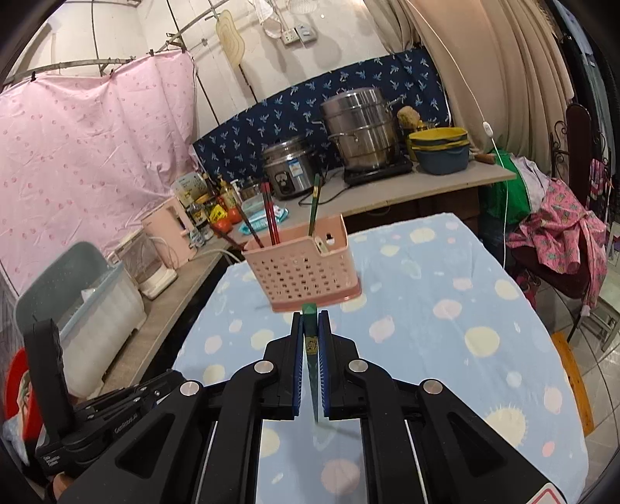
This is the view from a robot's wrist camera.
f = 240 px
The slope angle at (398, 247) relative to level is 0°.
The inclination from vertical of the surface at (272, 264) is 1°.
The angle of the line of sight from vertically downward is 62°.
